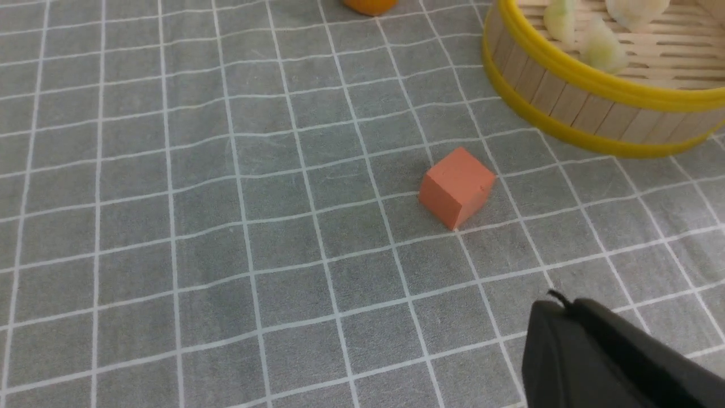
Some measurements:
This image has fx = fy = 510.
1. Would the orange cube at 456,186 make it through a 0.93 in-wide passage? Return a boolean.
False
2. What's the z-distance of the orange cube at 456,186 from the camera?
About 33.6 cm
